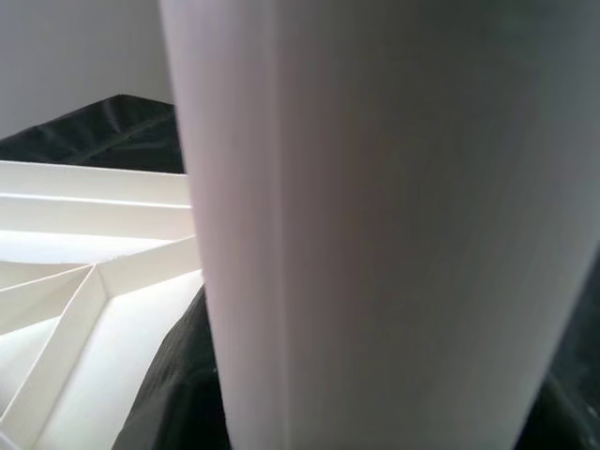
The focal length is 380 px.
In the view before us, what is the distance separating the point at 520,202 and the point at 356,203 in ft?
0.070

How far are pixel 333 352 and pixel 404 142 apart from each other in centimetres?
3.2

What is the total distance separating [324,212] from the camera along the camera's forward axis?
49mm

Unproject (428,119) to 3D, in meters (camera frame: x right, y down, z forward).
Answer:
(0.015, -0.012, 0.044)

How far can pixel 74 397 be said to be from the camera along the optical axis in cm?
19.5

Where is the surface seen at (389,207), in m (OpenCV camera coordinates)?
(0.011, -0.001, 0.048)

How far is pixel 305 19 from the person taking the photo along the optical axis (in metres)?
0.043

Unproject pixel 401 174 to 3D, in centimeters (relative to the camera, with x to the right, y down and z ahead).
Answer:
(1.2, -0.5, 4.6)

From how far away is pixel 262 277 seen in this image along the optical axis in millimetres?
56

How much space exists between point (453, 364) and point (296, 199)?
0.035 m

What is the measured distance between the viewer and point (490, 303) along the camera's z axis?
5.4 cm

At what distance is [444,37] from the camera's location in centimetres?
4.2

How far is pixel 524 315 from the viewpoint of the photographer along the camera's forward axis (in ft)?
0.183

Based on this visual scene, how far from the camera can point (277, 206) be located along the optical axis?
0.051 m

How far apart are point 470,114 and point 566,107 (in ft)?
0.042

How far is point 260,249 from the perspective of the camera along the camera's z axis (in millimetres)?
55

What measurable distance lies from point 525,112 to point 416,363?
0.122 feet
